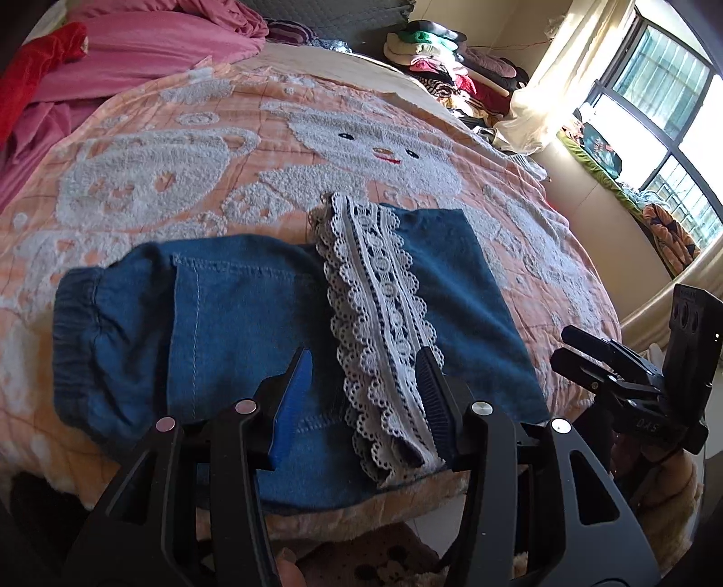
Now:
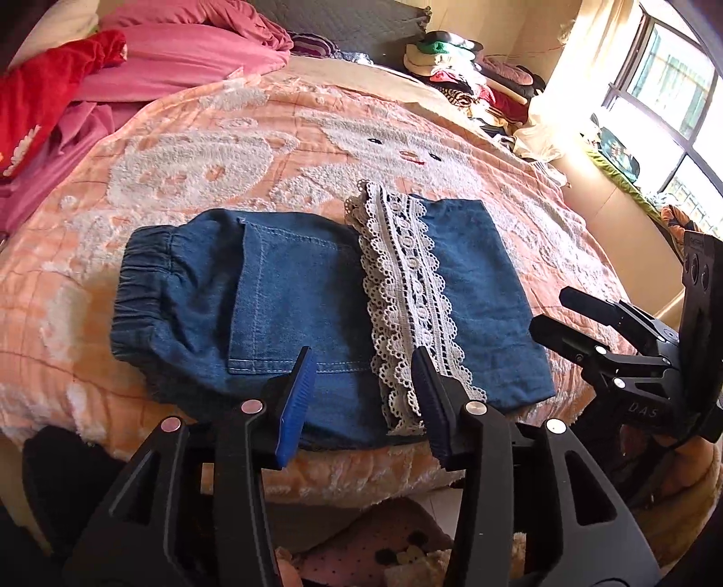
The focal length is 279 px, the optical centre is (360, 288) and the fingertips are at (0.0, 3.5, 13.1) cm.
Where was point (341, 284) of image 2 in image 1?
[302, 326]
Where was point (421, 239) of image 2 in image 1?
[397, 257]
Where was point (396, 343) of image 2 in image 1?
[377, 390]
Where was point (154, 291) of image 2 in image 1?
[86, 355]
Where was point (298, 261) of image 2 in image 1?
[247, 302]
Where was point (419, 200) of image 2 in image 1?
[391, 210]
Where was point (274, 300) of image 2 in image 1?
[217, 358]
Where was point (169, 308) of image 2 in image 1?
[101, 378]
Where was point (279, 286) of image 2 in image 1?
[222, 338]
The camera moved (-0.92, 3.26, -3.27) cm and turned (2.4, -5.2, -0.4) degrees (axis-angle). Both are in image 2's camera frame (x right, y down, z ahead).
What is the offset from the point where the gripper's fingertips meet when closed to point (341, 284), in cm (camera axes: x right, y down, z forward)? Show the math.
Match in image 1: (302, 326)
Lens distortion: small
Corrected for the turn = (302, 326) rotated by (-2.4, 5.2, 0.4) degrees = (327, 337)
Disparity in y = 337 − 284 = 53 px
Pixels from centre = 337 − 288 = 49 px
Depth = (focal length × move down − pixels from centre × move ahead) / disparity = (279 × 3.26 − 49 × (-3.27)) / 53 = (909.54 − (-160.23)) / 53 = 1069.77 / 53 = 20.2 cm
Right of the camera = (x − centre x) × depth / focal length = (341 − 360) × 20.2 / 279 = -1.4 cm
Down from the camera = (y − centre y) × depth / focal length = (284 − 288) × 20.2 / 279 = -0.3 cm
From the fingertips = (right, down, depth) − fingertips = (-1.4, -0.3, 20.2) − (0.0, 3.5, 13.1) = (-1.4, -3.8, 7.1) cm
Between the fingers? no
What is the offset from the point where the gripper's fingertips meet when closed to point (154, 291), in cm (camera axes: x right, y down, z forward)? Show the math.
Match in image 1: (86, 355)
Lens distortion: too large to triangulate
Depth by eye ≈ 12.0 cm
Right of the camera ≈ -11.1 cm
Down from the camera ≈ 0.2 cm
From the fingertips = (right, down, depth) − fingertips = (-11.1, 0.2, 12.0) − (0.0, 3.5, 13.1) = (-11.1, -3.3, -1.1) cm
Between the fingers? no
